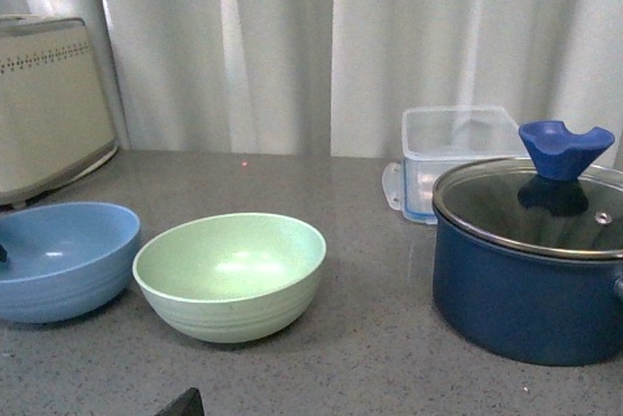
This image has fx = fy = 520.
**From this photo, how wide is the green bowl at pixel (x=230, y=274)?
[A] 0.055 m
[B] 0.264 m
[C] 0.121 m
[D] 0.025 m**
[C] 0.121 m

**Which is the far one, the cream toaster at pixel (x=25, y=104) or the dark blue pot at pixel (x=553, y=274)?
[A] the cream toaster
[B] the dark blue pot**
[A] the cream toaster

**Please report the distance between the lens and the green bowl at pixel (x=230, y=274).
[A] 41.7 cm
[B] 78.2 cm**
[A] 41.7 cm

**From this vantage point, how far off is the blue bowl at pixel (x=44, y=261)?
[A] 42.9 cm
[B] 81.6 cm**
[A] 42.9 cm

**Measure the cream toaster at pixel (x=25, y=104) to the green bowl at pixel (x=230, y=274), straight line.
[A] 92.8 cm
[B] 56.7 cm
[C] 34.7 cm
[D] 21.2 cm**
[C] 34.7 cm

